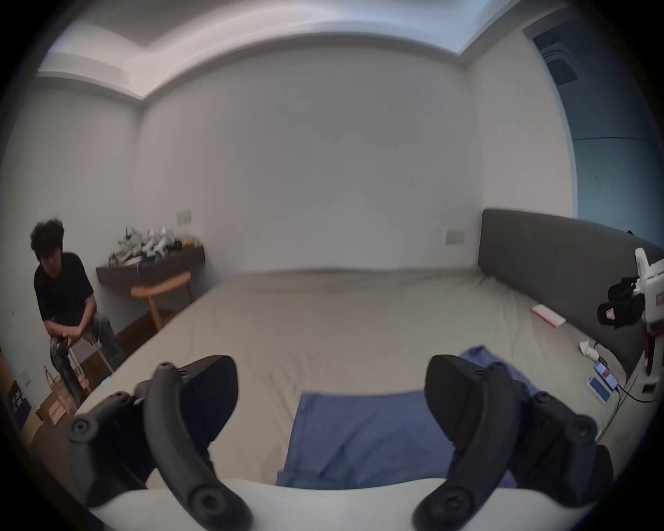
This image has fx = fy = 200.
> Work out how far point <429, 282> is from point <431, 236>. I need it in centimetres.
The distance is about 40 cm.
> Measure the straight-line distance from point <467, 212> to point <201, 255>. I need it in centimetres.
~215 cm
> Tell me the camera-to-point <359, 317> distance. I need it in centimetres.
Maybe 82 cm.
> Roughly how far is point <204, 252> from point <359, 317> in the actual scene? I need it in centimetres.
It's about 135 cm.
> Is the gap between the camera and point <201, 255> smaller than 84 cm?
nope
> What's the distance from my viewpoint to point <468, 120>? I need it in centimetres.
Depth: 106 cm.
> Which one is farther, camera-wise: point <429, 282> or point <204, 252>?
Point <204, 252> lies farther out.
